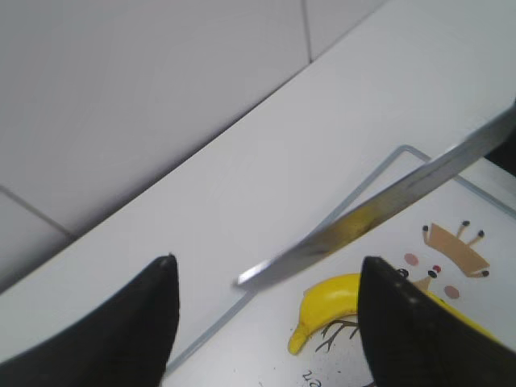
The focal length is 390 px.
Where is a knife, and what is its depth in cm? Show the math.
Position in the image: (388, 203)
Edge pixels: (375, 195), (389, 218)
Size in pixels = √((389 − 375)² + (218 − 195)²) = 27 px
Physical size ≈ 2.8 cm
Distance from the camera = focal length × physical size ÷ size in pixels = 390 × 2.8 ÷ 27 = 40.4 cm
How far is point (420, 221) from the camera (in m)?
0.407
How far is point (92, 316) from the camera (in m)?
0.083
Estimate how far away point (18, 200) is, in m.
0.411
